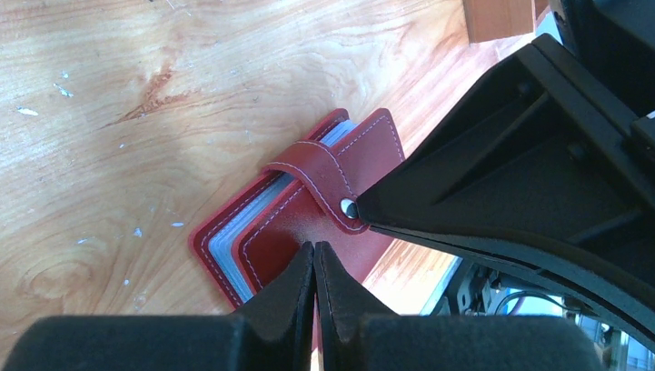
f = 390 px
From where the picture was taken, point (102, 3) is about 0.115 meters away.
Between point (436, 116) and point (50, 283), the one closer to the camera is point (50, 283).
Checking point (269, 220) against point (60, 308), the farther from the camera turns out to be point (269, 220).
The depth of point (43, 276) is 0.104 meters.
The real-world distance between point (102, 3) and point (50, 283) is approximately 0.082 meters.
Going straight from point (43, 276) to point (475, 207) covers 0.127 meters.
